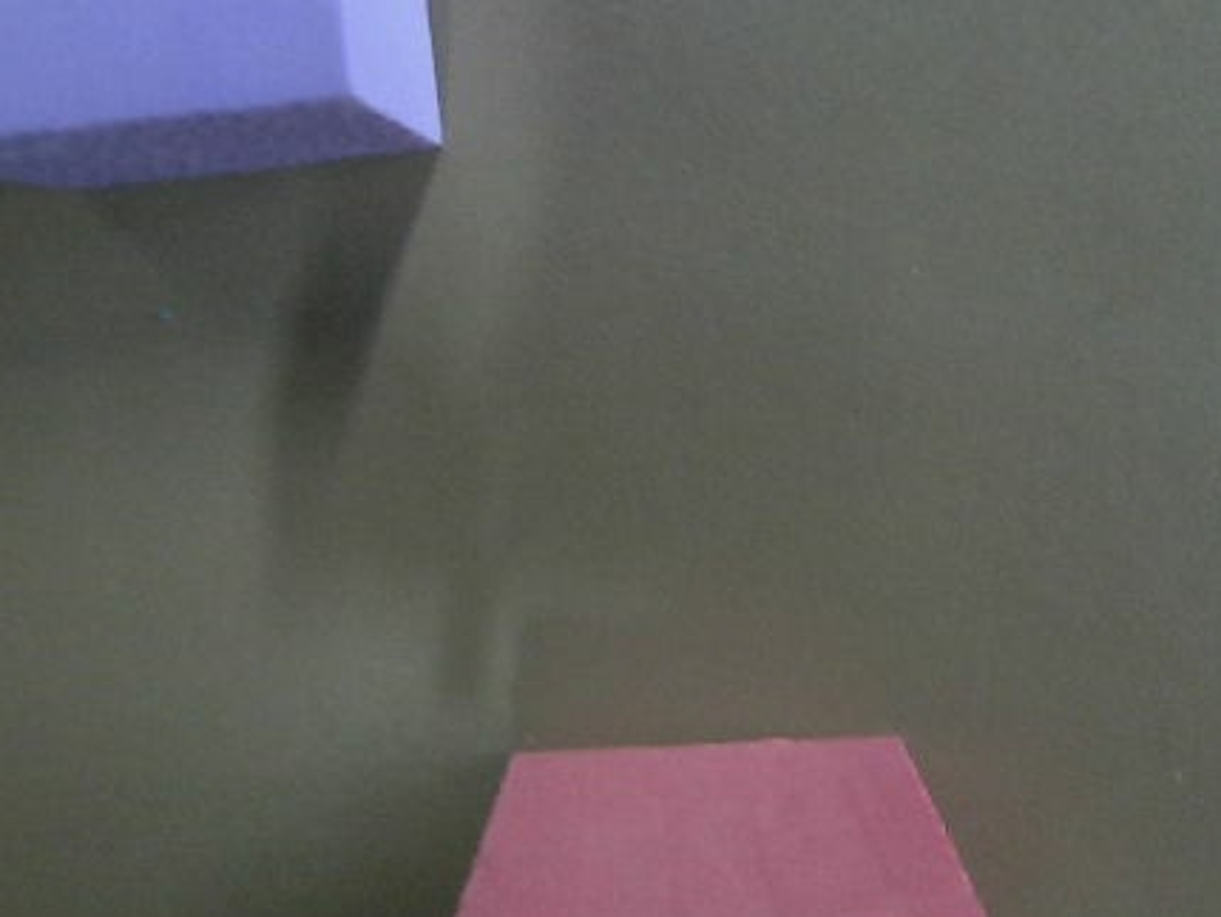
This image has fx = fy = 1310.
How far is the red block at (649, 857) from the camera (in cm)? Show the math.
Real size ≈ 6.3 cm
Edge pixels: (475, 857), (961, 857)
Size in pixels = 961 - 475 = 486 px
Depth = focal length × real size / size in pixels = 1310 × 6.3 / 486 = 17.0 cm
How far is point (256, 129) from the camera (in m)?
0.163
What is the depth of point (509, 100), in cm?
20.8
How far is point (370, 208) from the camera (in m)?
0.208
